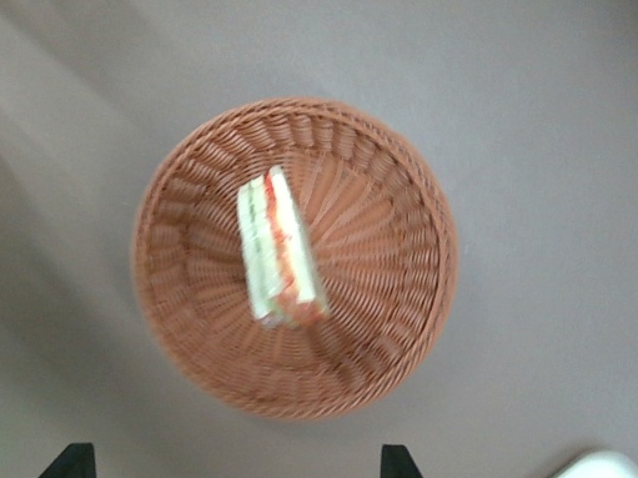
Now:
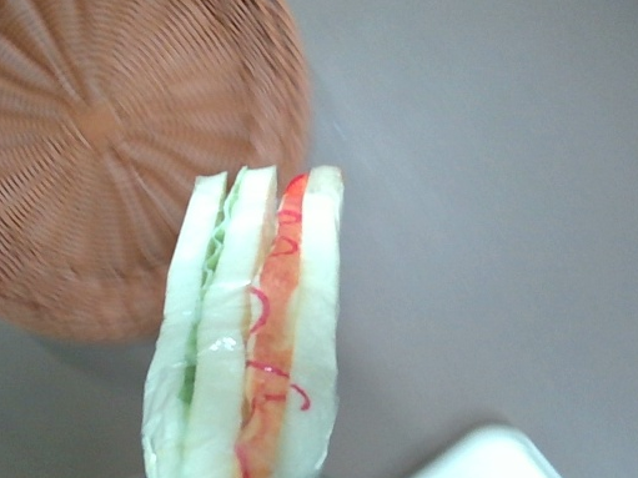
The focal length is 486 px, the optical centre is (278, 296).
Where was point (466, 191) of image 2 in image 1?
[568, 284]
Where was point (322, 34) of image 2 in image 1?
[452, 182]
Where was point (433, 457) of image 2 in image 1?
[553, 477]
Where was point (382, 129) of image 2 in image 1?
[501, 245]
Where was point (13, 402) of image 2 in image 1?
[230, 460]
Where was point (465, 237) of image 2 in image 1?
[568, 317]
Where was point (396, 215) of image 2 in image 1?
[515, 306]
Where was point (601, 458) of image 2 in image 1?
out of view
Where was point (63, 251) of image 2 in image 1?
[267, 354]
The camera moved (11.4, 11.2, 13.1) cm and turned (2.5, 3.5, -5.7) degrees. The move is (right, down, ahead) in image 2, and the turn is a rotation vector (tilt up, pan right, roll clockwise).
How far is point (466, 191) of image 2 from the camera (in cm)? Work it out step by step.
Same point in image 1: (568, 284)
Lens distortion: small
With the camera's turn undone = (568, 284) rotated by (-2.5, -3.5, 5.7) degrees = (528, 332)
Disparity in y = 332 - 191 = 141 px
Pixels from centre = 332 - 296 = 36 px
Depth = (focal length * move down - pixels from centre * move ahead) / disparity = (486 * 11.2 - 36 * 13.1) / 141 = (5443.2 - 471.6) / 141 = 4971.6 / 141 = 35.3 cm
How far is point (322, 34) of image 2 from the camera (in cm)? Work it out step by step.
Same point in image 1: (452, 182)
Lens distortion: small
With the camera's turn undone = (452, 182) rotated by (-2.5, -3.5, 5.7) degrees = (427, 222)
Disparity in y = 222 - 34 = 188 px
Pixels from centre = 222 - 296 = -74 px
Depth = (focal length * move down - pixels from centre * move ahead) / disparity = (486 * 11.2 - (-74) * 13.1) / 188 = (5443.2 - (-969.4)) / 188 = 6412.6 / 188 = 34.1 cm
